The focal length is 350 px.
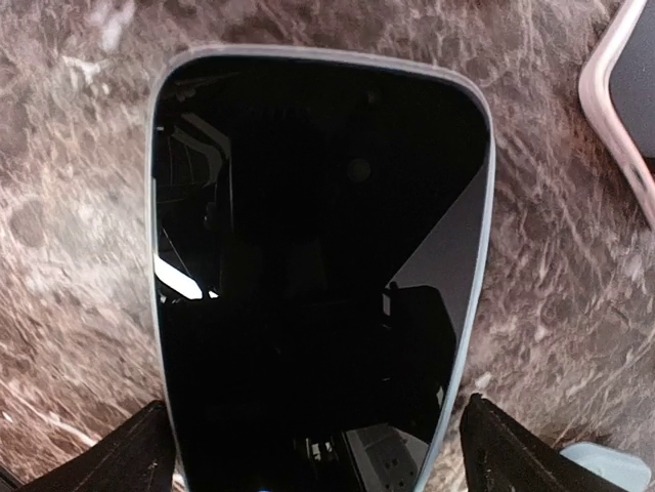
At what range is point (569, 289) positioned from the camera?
9.5cm

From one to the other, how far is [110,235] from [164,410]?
0.054m

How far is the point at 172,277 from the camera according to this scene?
0.276 ft

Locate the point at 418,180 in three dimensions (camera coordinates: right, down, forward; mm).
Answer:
(25, -17, 84)

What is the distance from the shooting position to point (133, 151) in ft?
0.271

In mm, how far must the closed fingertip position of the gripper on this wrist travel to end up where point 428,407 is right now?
34

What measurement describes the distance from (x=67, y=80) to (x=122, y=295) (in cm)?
6.7

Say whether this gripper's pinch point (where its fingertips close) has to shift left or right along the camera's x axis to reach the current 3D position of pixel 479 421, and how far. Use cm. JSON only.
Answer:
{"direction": "right", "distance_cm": 4.7}

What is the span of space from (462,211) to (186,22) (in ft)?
0.297

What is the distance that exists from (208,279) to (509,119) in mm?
93

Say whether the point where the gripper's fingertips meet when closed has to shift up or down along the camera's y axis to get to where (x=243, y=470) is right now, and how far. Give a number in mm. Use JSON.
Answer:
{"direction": "down", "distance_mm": 19}

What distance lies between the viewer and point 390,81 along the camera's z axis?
0.263 ft

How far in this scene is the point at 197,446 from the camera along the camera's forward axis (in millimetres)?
93

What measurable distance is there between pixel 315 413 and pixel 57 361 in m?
0.087

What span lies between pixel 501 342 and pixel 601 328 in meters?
0.048

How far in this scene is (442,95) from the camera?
82 millimetres

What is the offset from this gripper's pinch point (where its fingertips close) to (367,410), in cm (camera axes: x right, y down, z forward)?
(1.4, -0.5, 0.0)

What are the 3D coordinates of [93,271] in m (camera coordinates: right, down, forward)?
(-0.065, 0.007, 0.087)

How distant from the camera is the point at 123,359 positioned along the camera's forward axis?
92mm

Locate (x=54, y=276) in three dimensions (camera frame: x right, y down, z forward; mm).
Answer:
(-81, 9, 87)

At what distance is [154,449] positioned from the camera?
0.269 feet

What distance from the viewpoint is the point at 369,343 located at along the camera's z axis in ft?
0.296
